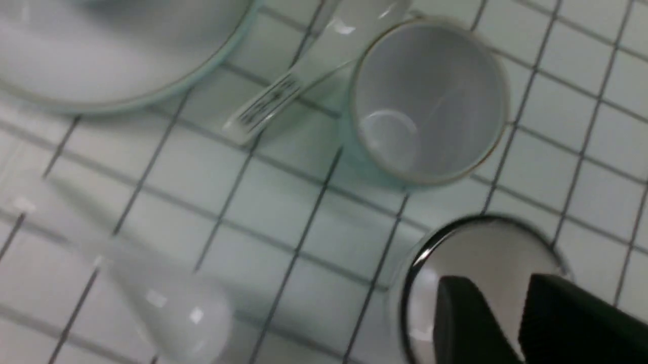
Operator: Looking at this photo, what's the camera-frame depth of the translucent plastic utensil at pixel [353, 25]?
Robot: Approx. 26.9 cm.
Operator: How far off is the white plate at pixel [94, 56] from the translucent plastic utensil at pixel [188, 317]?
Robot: Approx. 14.8 cm.
